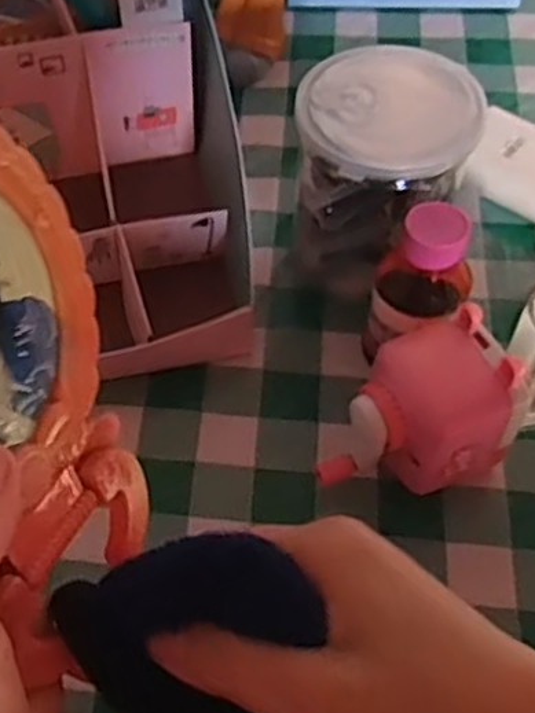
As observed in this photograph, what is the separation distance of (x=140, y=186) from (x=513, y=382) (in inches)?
11.14

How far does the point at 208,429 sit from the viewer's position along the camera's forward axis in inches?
18.17

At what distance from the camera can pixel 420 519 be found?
439mm

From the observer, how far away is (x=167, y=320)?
21.04 inches

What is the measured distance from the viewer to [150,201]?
0.572 metres

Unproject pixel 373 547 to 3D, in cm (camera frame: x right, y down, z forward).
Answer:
(3.0, 5.7, 27.2)

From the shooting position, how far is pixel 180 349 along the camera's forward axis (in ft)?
1.567

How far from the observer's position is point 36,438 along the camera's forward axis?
27.1 cm

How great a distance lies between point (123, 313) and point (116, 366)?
1.78 inches

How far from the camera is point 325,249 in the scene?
489 mm

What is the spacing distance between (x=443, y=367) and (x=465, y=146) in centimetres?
10.8

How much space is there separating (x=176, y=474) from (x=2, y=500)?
0.716 feet

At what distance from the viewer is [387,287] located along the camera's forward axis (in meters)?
0.446

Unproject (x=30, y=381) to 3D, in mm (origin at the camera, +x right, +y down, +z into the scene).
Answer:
(-76, 8, 273)

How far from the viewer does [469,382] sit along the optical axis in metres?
0.405

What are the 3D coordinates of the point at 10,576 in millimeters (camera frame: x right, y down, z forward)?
(-78, 67, 260)

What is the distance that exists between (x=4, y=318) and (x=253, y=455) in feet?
0.699
